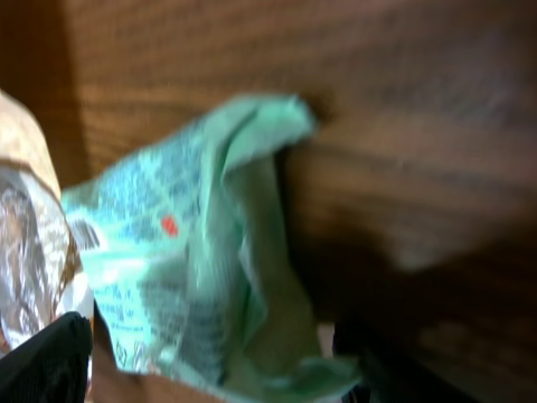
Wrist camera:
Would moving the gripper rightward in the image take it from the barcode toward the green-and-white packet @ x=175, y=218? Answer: yes
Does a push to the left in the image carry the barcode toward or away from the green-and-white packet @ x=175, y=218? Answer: away from
